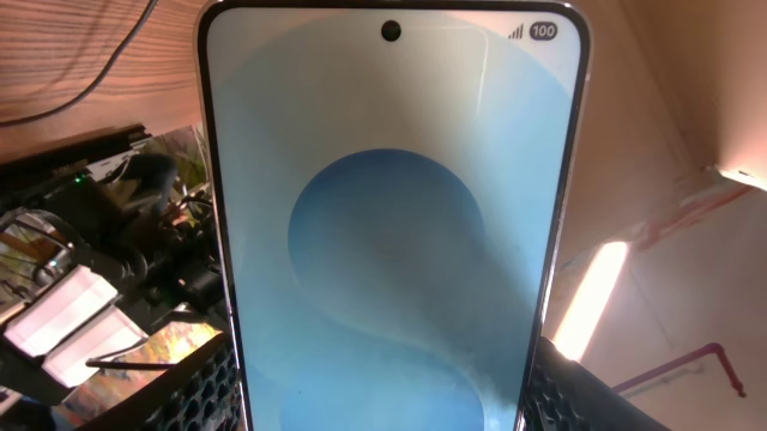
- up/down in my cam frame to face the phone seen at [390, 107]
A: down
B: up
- B
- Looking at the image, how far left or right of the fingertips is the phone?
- 0.2 cm right
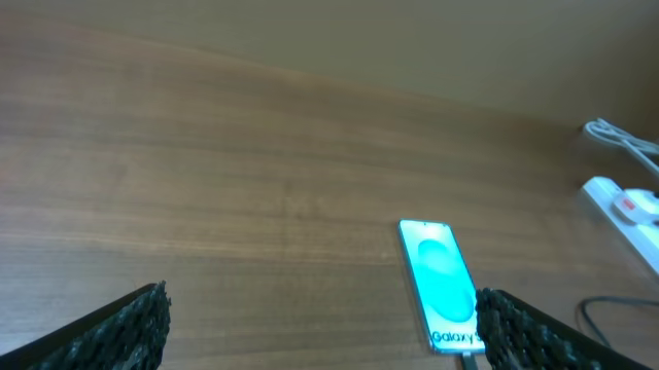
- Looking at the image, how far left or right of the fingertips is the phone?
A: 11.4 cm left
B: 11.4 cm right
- B
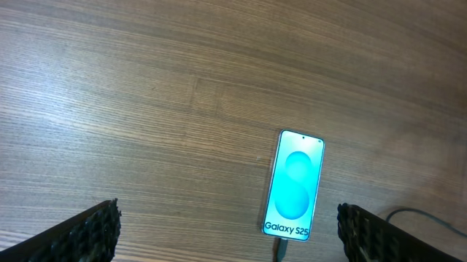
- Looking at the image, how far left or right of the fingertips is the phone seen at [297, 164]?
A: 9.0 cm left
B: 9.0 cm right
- B
